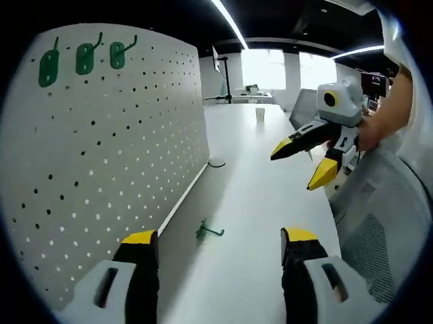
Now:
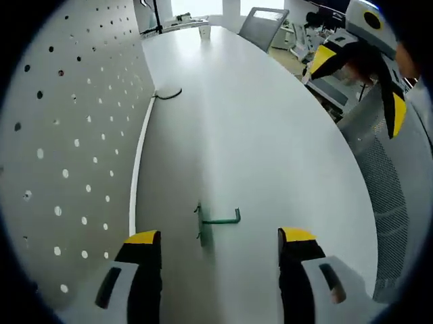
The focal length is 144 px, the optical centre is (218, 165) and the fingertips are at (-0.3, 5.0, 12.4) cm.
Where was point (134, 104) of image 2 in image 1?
[187, 162]
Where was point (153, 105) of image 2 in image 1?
[204, 170]
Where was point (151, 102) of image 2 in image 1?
[203, 166]
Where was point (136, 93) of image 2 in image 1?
[190, 153]
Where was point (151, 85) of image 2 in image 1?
[206, 150]
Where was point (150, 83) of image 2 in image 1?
[205, 148]
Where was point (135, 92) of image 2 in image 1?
[190, 151]
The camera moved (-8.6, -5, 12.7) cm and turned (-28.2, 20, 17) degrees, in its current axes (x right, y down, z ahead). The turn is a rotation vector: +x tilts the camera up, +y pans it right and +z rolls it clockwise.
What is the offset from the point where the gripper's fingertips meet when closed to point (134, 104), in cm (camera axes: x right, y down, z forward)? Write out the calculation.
Same point in image 1: (187, 162)
Lens distortion: too large to triangulate
Depth by eye ≈ 16.7 cm
Right of the camera ≈ -12.0 cm
Down from the camera ≈ -8.6 cm
Offset = (right, down, depth) - fingertips = (-12.0, -8.6, 16.7) - (-0.3, 5.0, 12.4) = (-11.7, -13.6, 4.3) cm
Would closing now pinch that exact spot? no
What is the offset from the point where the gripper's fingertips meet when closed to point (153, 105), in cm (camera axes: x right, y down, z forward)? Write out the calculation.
Same point in image 1: (204, 170)
Lens distortion: too large to triangulate
Depth by eye ≈ 23.6 cm
Right of the camera ≈ -12.3 cm
Down from the camera ≈ -11.3 cm
Offset = (right, down, depth) - fingertips = (-12.3, -11.3, 23.6) - (-0.3, 5.0, 12.4) = (-12.0, -16.3, 11.2) cm
Would closing now pinch that exact spot? no
